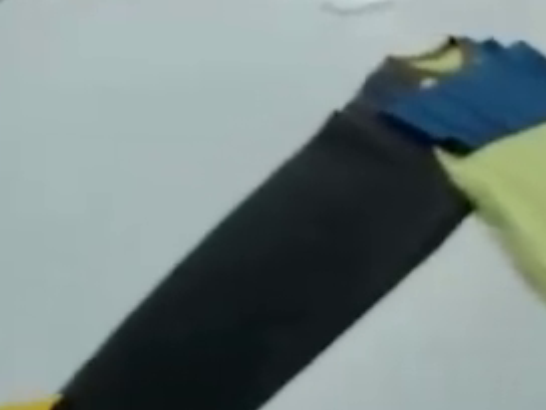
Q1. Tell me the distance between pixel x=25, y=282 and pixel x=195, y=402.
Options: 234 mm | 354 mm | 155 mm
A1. 155 mm

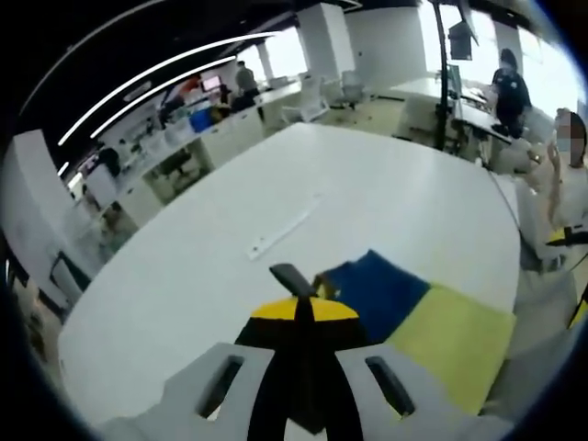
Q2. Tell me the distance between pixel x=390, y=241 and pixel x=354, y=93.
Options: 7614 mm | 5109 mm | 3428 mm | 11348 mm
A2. 3428 mm

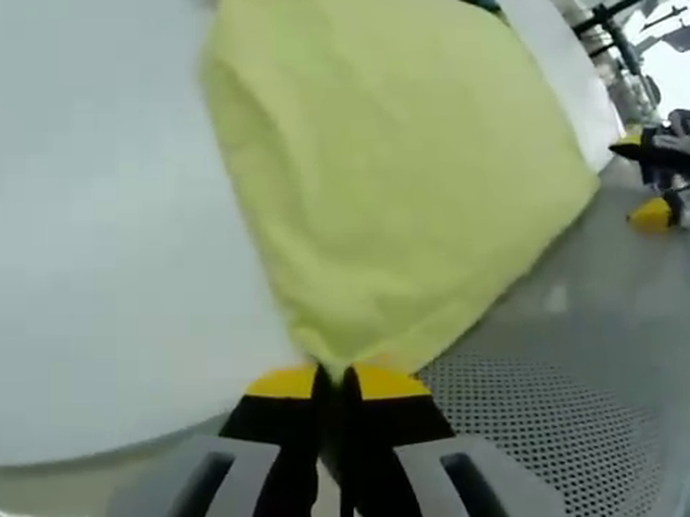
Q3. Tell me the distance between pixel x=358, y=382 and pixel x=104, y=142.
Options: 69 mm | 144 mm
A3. 144 mm

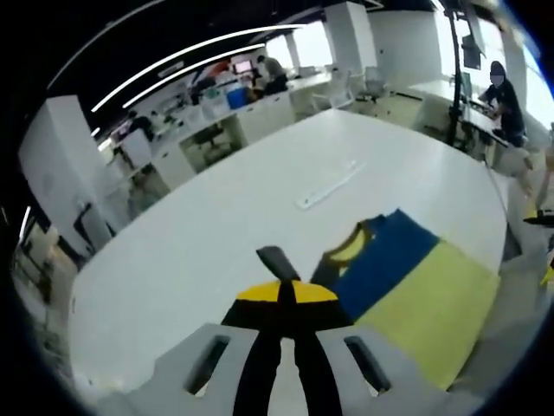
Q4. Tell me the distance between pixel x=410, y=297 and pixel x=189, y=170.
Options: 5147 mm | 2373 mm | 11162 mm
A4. 2373 mm

